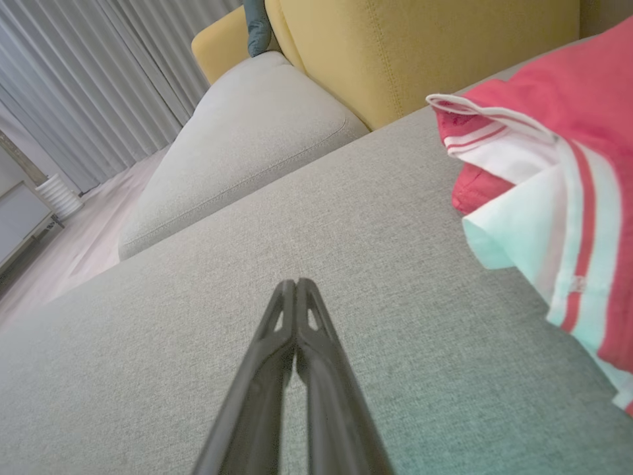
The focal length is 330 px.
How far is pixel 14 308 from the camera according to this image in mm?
1693

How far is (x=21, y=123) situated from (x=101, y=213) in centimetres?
166.0

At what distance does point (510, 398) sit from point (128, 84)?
3.927 m

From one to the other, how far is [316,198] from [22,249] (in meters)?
2.968

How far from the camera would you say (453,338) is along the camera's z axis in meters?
0.155

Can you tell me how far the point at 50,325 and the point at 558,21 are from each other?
76.6 centimetres

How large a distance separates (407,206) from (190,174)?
0.564 metres

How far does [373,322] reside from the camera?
0.177 meters

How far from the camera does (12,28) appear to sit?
2.707 m

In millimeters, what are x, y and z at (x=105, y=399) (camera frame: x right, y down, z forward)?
(-152, 117, 214)

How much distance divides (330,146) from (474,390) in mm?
513

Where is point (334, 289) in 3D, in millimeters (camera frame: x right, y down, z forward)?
(11, 33, 206)

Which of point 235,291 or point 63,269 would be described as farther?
point 63,269

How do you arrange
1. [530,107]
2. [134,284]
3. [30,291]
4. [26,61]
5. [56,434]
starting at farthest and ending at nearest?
1. [26,61]
2. [30,291]
3. [134,284]
4. [56,434]
5. [530,107]

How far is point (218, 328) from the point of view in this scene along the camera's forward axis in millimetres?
222

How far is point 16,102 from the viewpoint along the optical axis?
2999mm

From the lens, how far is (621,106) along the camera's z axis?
13.0 centimetres

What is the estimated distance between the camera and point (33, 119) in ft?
10.202

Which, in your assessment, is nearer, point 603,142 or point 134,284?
point 603,142

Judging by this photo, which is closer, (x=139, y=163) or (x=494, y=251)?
(x=494, y=251)

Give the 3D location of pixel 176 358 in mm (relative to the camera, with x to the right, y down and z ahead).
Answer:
(-98, 85, 216)

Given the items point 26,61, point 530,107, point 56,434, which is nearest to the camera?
point 530,107

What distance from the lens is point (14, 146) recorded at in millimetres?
2791
